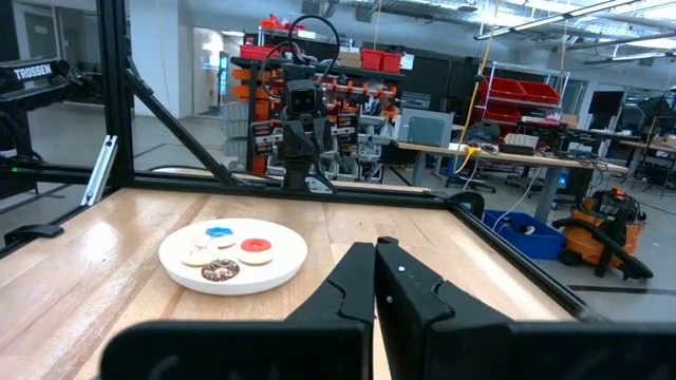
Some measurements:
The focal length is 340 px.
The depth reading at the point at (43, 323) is 32 cm.
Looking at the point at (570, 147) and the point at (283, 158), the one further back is the point at (570, 147).
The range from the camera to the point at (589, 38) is 458 cm.
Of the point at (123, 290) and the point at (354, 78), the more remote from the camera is the point at (354, 78).
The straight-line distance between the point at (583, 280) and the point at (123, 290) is 272 cm.
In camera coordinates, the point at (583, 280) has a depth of 228 cm.
